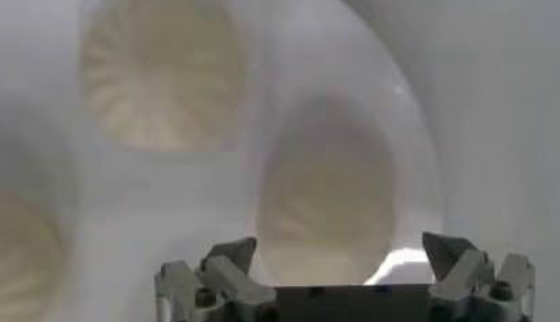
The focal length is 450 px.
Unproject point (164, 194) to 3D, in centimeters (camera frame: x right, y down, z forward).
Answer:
(-6.4, 1.9, 26.3)

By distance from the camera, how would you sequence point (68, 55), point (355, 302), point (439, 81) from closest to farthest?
point (355, 302), point (68, 55), point (439, 81)

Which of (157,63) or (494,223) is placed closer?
(157,63)

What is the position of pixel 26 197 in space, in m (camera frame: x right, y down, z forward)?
(-0.130, 0.019, 0.249)

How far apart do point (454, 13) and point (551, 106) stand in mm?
99

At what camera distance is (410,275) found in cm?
27.8

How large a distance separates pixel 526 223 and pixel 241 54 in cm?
22.9

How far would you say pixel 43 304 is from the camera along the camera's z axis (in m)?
0.255

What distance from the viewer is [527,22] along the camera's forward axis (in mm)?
292

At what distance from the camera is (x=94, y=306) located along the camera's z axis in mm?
263

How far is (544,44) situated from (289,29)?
18.4 cm

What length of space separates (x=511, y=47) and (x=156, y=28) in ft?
0.748

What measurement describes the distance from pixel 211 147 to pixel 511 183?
20.5cm

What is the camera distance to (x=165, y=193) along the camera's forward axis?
263 millimetres

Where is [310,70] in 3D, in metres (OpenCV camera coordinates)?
(0.018, -0.052, 0.260)

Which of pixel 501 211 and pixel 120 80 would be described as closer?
pixel 120 80

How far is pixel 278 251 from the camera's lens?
27.6 centimetres

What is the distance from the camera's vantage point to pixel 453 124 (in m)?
0.291

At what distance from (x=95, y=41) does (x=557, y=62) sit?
296 mm

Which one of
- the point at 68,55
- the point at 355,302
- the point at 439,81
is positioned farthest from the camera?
the point at 439,81

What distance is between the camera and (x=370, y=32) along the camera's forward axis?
25.1 cm

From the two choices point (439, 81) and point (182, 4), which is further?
point (439, 81)

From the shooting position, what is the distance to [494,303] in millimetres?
147
